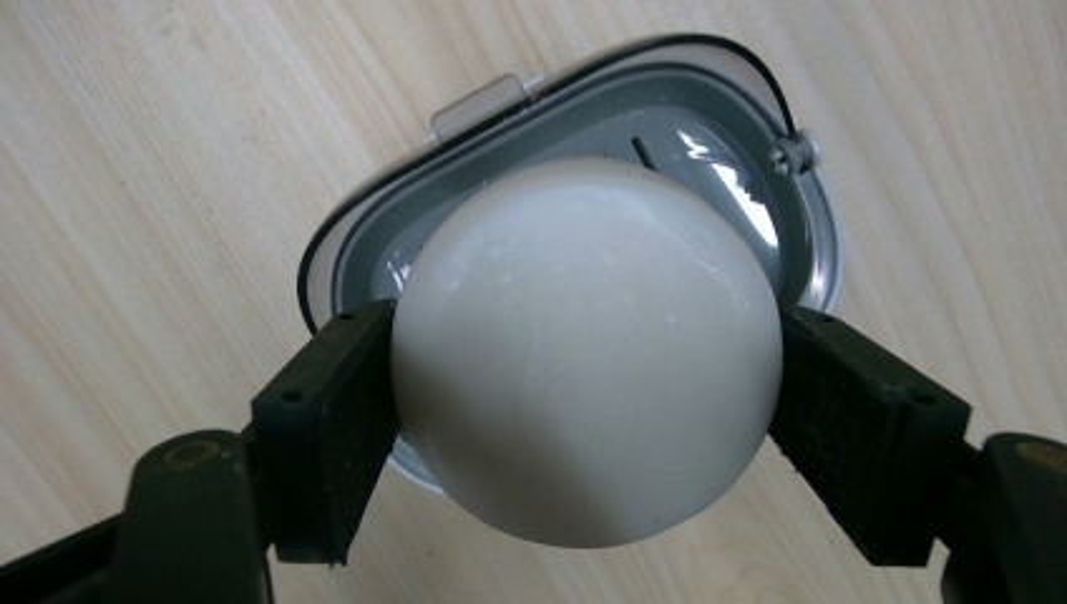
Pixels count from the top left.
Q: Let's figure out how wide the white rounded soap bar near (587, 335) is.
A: 5.8 cm
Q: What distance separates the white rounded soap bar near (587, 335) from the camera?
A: 7.4 cm
